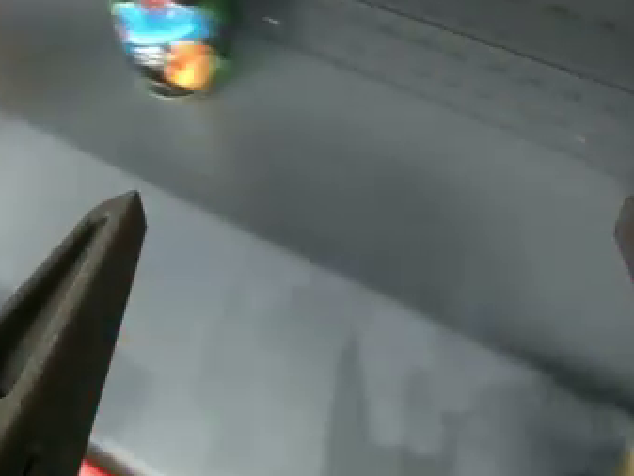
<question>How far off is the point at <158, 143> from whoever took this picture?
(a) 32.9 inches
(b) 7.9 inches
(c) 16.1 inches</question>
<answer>c</answer>
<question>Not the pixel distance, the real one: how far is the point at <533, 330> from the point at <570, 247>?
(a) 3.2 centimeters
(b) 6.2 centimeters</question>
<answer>b</answer>
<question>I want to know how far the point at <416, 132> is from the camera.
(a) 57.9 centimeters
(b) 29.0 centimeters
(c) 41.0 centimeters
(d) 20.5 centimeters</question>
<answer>c</answer>
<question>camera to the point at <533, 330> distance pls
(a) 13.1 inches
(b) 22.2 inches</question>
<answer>a</answer>
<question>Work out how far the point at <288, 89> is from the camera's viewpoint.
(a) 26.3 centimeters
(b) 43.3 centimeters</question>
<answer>b</answer>
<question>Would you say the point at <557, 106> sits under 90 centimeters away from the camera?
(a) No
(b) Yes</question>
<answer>b</answer>
